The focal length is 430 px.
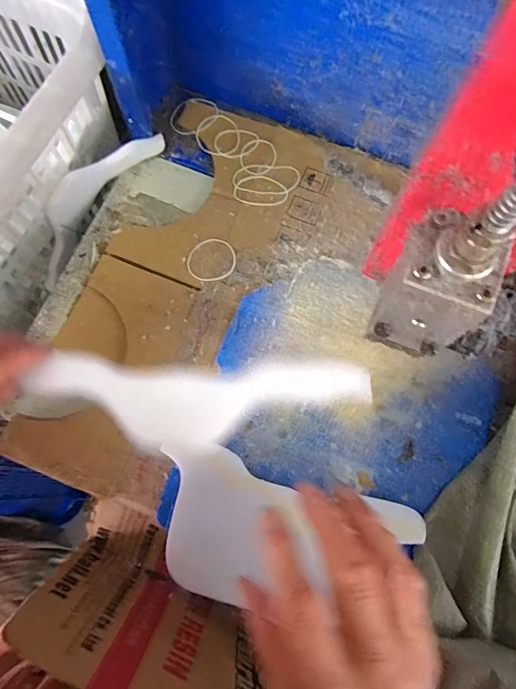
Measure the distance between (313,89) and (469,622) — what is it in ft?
1.86

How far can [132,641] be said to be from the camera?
0.39 metres

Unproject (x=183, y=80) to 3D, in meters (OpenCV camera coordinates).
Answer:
(-0.095, -0.339, 0.556)

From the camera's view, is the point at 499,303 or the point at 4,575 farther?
the point at 4,575

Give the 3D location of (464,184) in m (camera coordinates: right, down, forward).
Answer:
(0.073, -0.057, 0.154)

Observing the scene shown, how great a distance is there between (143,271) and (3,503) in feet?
1.93

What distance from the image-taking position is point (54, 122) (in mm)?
439

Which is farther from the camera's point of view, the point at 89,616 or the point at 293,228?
the point at 293,228

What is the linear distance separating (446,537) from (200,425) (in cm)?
27.3

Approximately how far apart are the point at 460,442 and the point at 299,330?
0.20 metres

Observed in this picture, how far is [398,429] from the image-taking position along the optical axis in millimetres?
455

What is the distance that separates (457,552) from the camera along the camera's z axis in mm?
411

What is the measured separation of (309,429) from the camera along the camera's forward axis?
17.93 inches

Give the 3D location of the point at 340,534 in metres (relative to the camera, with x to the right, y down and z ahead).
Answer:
(0.043, 0.098, 0.224)

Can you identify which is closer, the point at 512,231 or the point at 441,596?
the point at 512,231

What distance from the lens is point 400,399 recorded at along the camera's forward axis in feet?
1.51

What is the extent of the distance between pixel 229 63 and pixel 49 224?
0.29 m

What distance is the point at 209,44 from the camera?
1.636 ft

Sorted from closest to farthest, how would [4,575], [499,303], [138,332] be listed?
[499,303]
[138,332]
[4,575]

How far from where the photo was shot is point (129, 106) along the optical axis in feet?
1.60

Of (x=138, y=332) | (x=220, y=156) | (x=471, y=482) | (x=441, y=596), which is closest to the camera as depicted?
(x=441, y=596)

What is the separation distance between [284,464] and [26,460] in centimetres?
26.1

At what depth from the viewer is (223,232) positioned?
51.8 centimetres
